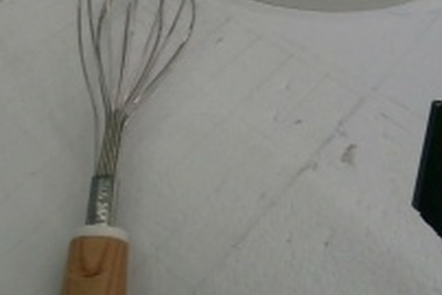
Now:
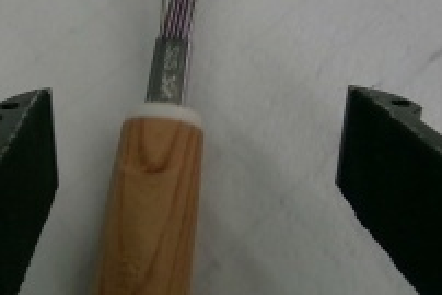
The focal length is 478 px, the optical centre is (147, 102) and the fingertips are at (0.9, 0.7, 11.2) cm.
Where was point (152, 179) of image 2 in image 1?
[90, 281]
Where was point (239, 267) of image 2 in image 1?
out of view
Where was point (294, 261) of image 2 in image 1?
out of view
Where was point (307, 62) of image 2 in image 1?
[209, 183]
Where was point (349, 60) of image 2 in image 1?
[239, 179]
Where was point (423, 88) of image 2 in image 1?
[294, 195]
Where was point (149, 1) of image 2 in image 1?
[89, 148]
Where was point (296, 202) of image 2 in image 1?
[204, 292]
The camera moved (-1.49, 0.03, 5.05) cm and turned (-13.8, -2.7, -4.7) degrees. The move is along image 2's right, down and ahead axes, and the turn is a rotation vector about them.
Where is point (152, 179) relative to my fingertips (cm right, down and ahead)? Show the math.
Same point in image 1: (90, 281)
Lens distortion: small
Without the rotation = (90, 281) rotated by (13.8, 2.7, 4.7) degrees = (106, 154)
Parallax in x = 106 - 152 = -46 px
Pixels from centre = 106 - 147 = -41 px
Depth = (focal length * move right - pixels from centre * move ahead) / parallax = (478 * (-1.49) - (-41) * 5.05) / (-46) = (-712.22 - (-207.05)) / (-46) = -505.17 / (-46) = 11.0 cm
Right of the camera = (x - centre x) * depth / focal length = (152 - 147) * 11.0 / 478 = 0.1 cm
Down from the camera = (y - centre y) * depth / focal length = (179 - 102) * 11.0 / 478 = 1.8 cm
From the fingertips = (right, down, depth) - fingertips = (0.1, 1.8, 11.0) - (0.9, 0.7, 11.2) = (-0.8, 1.1, -0.2) cm
Between the fingers? maybe
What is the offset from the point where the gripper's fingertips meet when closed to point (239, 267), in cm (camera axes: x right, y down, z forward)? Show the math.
Same point in image 1: out of view, so can't triangulate
Depth by eye: about 11.8 cm
Right of the camera = (x - centre x) * depth / focal length = (239 - 147) * 11.8 / 478 = 2.3 cm
Down from the camera = (y - centre y) * depth / focal length = (267 - 102) * 11.8 / 478 = 4.1 cm
From the fingertips = (right, down, depth) - fingertips = (2.3, 4.1, 11.8) - (0.9, 0.7, 11.2) = (1.4, 3.4, 0.6) cm
Between the fingers? no
